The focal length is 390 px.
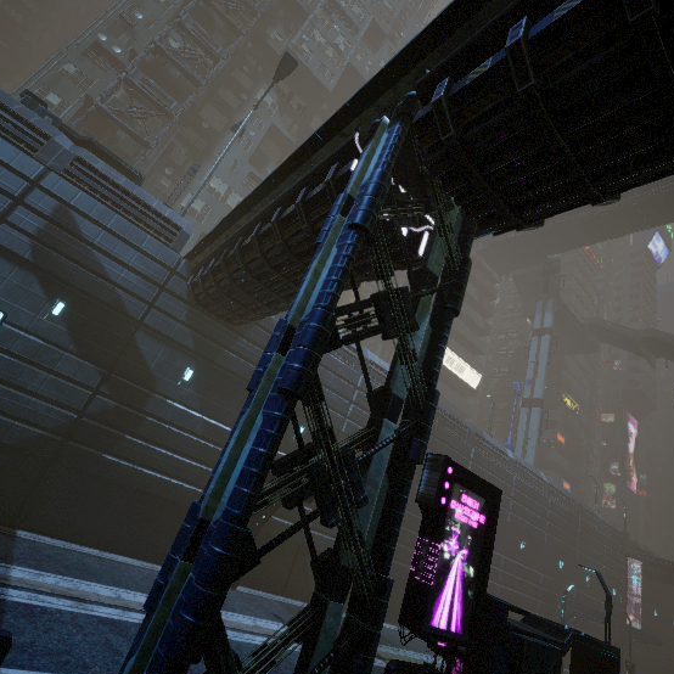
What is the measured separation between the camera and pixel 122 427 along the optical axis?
51.7 ft

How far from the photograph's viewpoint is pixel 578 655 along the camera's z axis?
457 inches

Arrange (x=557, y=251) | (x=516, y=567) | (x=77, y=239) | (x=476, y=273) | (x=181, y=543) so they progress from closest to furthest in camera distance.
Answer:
(x=181, y=543), (x=77, y=239), (x=516, y=567), (x=557, y=251), (x=476, y=273)

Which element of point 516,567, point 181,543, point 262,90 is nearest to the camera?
point 181,543

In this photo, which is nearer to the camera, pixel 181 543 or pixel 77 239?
pixel 181 543

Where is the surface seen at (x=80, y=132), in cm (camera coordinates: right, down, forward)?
(-2033, -1629, 2990)

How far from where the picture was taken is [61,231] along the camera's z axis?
15137 millimetres

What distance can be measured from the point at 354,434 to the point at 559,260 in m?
51.9

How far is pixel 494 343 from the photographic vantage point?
6431cm

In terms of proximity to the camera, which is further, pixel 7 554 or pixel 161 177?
pixel 161 177

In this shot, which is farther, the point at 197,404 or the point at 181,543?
the point at 197,404

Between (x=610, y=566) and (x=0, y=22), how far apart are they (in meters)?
99.0

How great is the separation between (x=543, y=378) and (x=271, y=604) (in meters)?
36.9

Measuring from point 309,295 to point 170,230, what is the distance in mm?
14377

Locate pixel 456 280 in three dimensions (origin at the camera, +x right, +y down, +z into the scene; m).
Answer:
(2.43, -1.16, 7.92)

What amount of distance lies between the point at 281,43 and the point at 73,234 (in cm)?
3583

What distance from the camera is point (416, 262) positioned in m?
9.88

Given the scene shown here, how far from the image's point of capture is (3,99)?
48.8 feet

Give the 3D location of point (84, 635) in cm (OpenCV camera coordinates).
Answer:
(-566, 667, 892)

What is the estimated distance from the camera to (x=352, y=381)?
76.3 ft

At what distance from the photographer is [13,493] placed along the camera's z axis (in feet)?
45.0

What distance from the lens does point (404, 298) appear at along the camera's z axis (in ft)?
22.7

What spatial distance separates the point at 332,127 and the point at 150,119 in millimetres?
28620
